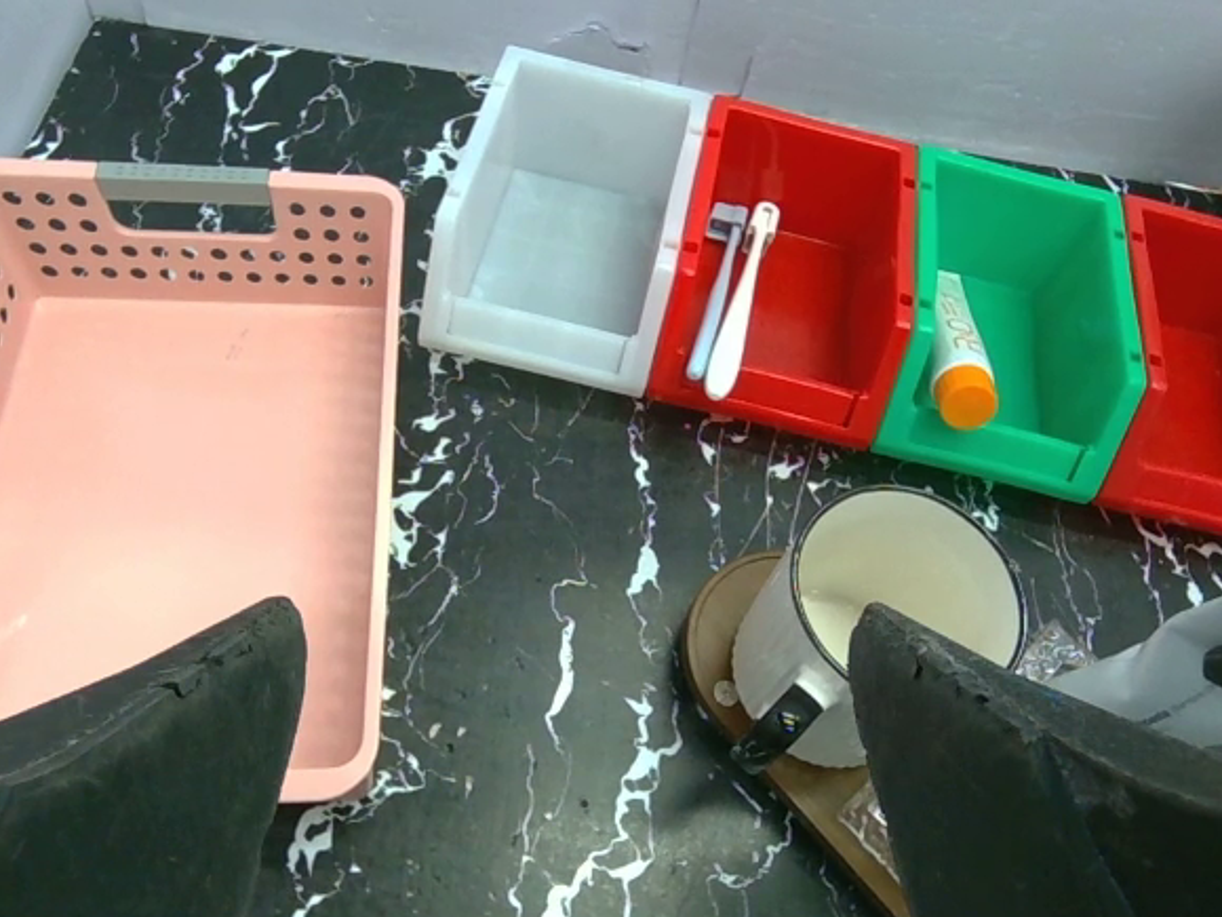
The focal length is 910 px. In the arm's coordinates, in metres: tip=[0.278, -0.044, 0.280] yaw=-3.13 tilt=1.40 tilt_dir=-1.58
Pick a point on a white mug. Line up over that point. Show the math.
White mug: pixel (888, 549)
Where the gripper would land: (504, 874)
Error right in the picture ≈ 0.133 m
Error up in the picture ≈ 0.099 m
Picture right, in the arm's axes = (cos(yaw), sin(yaw)) = (cos(-3.13), sin(-3.13)) = (-1.000, -0.012)
Picture up, in the arm's axes = (-sin(yaw), cos(yaw)) = (0.012, -1.000)
Move = error right × picture right + error up × picture up = 0.133 × (-1.000, -0.012) + 0.099 × (0.012, -1.000) = (-0.132, -0.101) m
New position = tip + move = (0.278, -0.044) + (-0.132, -0.101) = (0.146, -0.145) m
Length of the move = √((-0.132)² + (-0.101)²) = 0.166 m
Lined up before the move (within 0.02 m)? 0.166 ≥ 0.02, so no
